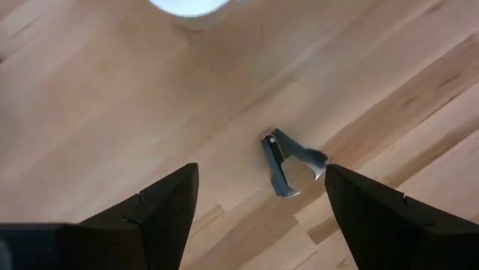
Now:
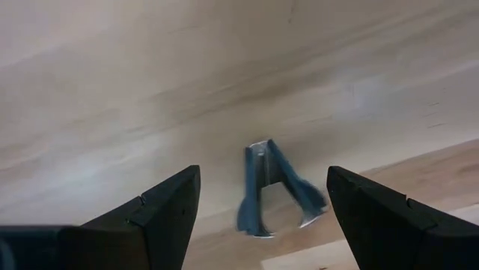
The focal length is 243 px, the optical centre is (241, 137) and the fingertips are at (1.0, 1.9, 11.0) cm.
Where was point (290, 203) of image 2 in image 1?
[303, 166]
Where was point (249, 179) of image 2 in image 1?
[270, 161]
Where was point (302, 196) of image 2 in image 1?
[309, 159]
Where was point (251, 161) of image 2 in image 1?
[267, 148]
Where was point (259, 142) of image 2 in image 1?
[269, 132]
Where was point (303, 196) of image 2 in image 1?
[310, 159]
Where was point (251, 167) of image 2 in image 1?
[269, 152]
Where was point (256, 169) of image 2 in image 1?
[273, 152]
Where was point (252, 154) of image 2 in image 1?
[266, 143]
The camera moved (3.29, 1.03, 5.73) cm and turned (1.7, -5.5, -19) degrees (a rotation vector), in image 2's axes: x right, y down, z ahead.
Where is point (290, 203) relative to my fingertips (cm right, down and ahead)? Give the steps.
Match in image 1: (303, 166)
Lens distortion: small
Without the rotation = (303, 166) rotated by (-1.7, 5.5, 19) degrees = (314, 197)
Disparity in x = 314 - 290 = 24 px
Pixels from centre = 314 - 241 = 73 px
Depth = (focal length * move right - pixels from centre * move ahead) / disparity = (243 * 3.29 - 73 * 5.73) / 24 = (799.47 - 418.29) / 24 = 381.18 / 24 = 15.9 cm
Right of the camera = (x - centre x) * depth / focal length = (290 - 241) * 15.9 / 243 = 3.2 cm
Down from the camera = (y - centre y) * depth / focal length = (203 - 137) * 15.9 / 243 = 4.3 cm
From the fingertips = (right, down, depth) - fingertips = (3.2, 4.3, 15.9) - (1.0, 1.9, 11.0) = (2.2, 2.4, 4.9) cm
Between the fingers? no
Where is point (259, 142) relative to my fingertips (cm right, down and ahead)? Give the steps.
Match in image 1: (269, 132)
Lens distortion: small
Without the rotation = (269, 132) rotated by (-1.7, 5.5, 19) degrees = (291, 152)
Disparity in x = 291 - 259 = 32 px
Pixels from centre = 291 - 241 = 50 px
Depth = (focal length * move right - pixels from centre * move ahead) / disparity = (243 * 3.29 - 50 * 5.73) / 32 = (799.47 - 286.5) / 32 = 512.97 / 32 = 16.0 cm
Right of the camera = (x - centre x) * depth / focal length = (259 - 241) * 16.0 / 243 = 1.2 cm
Down from the camera = (y - centre y) * depth / focal length = (142 - 137) * 16.0 / 243 = 0.3 cm
From the fingertips = (right, down, depth) - fingertips = (1.2, 0.3, 16.0) - (1.0, 1.9, 11.0) = (0.2, -1.6, 5.0) cm
Between the fingers? no
